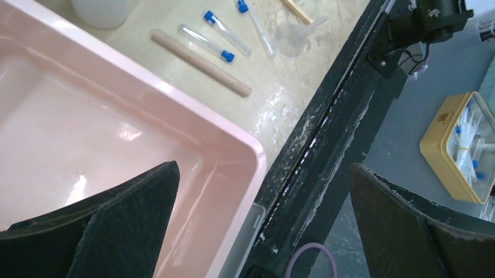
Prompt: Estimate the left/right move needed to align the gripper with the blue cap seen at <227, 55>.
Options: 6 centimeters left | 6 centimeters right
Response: 6 centimeters left

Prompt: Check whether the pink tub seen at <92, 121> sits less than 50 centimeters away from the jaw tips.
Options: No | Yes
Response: Yes

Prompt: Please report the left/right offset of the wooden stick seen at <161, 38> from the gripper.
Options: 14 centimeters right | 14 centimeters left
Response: 14 centimeters left

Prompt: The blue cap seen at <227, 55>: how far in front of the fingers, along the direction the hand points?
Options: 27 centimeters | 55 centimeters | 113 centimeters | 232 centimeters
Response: 27 centimeters

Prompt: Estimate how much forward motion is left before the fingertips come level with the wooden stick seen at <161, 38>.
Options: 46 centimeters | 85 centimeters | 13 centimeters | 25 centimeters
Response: 25 centimeters

